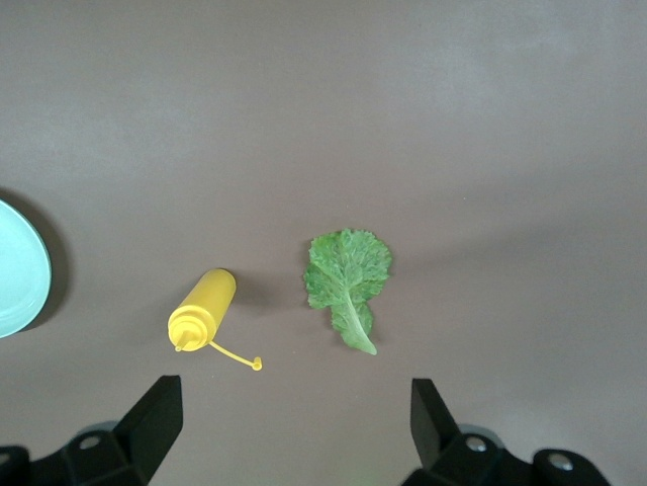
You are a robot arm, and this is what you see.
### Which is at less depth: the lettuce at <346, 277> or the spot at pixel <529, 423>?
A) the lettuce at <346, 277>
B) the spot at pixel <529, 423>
A

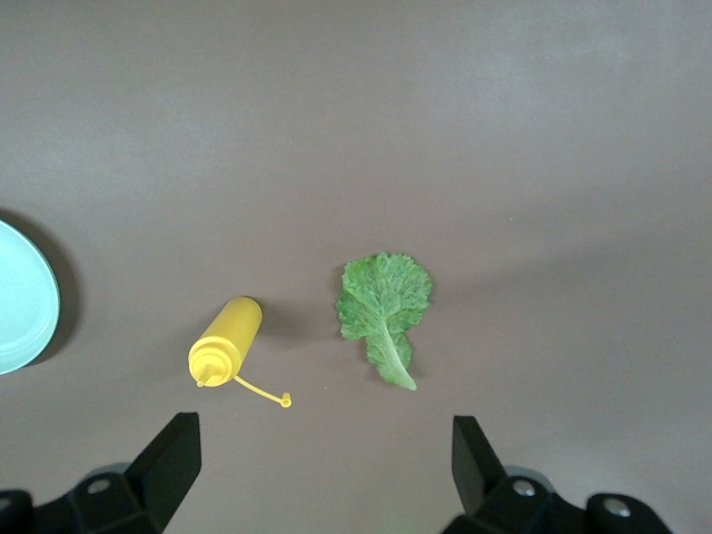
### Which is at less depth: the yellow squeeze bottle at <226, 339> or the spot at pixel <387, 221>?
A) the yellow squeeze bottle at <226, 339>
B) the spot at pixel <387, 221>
A

